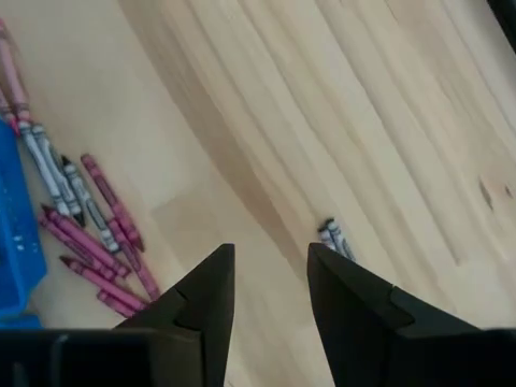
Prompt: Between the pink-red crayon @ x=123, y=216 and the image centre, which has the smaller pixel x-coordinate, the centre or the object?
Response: The object

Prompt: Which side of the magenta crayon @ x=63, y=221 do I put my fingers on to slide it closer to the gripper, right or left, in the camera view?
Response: Left

